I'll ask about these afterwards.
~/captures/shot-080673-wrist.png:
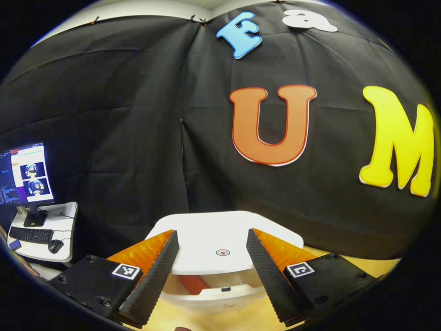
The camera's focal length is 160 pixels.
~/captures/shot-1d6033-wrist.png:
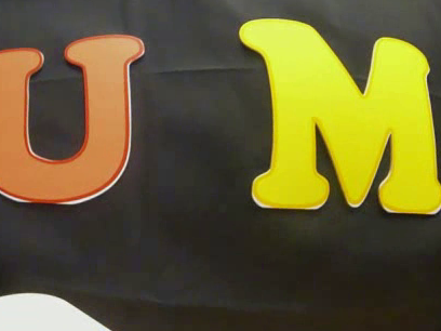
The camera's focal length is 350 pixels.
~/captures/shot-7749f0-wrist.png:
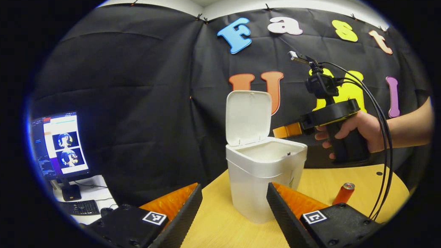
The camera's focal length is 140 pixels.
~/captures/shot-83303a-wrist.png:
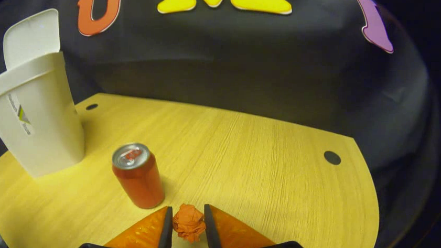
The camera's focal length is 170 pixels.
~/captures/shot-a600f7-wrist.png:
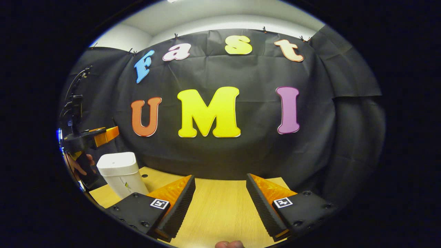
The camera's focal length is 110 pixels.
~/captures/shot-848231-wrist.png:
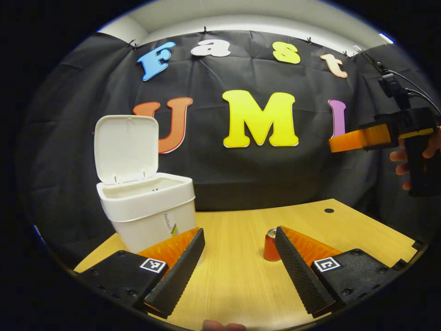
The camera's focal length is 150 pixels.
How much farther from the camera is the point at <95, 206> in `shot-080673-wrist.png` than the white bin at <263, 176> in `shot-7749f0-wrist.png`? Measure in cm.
31.4 cm
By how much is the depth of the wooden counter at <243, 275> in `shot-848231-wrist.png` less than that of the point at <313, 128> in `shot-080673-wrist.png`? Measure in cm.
11.6 cm
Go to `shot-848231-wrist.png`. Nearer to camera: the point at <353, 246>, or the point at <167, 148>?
the point at <353, 246>
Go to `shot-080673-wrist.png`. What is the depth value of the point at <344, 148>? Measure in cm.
33.6 cm
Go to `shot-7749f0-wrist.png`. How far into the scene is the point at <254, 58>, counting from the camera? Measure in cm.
74.3 cm
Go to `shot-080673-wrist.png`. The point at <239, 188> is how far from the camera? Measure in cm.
62.7 cm
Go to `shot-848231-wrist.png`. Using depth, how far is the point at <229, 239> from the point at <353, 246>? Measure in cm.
45.0 cm
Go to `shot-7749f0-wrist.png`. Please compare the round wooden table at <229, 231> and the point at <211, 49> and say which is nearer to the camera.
the round wooden table at <229, 231>
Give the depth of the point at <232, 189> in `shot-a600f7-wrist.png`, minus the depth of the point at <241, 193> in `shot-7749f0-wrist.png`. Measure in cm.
19.6 cm
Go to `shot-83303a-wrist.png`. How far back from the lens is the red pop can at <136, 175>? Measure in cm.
17.3 cm
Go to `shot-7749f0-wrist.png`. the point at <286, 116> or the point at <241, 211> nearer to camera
the point at <241, 211>
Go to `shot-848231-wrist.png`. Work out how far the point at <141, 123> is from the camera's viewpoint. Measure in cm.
37.8 cm
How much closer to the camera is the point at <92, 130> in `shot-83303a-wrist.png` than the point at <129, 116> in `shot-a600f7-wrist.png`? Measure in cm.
26.0 cm
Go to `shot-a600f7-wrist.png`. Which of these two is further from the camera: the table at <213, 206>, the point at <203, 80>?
the point at <203, 80>
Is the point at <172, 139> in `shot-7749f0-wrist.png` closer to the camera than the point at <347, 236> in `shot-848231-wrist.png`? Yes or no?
no
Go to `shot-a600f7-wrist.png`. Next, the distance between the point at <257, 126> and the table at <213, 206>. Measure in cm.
51.8 cm
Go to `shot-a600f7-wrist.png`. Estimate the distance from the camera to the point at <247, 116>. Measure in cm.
56.4 cm
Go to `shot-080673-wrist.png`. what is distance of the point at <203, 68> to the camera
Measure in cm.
61.4 cm
